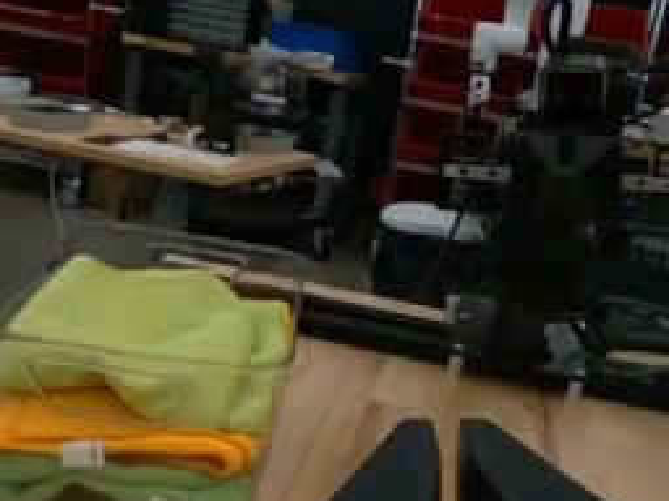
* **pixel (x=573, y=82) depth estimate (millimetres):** 613
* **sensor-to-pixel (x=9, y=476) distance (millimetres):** 427
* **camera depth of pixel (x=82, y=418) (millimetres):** 442
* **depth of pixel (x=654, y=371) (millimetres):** 746
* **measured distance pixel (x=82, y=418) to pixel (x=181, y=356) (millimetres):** 62
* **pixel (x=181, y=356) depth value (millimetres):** 468
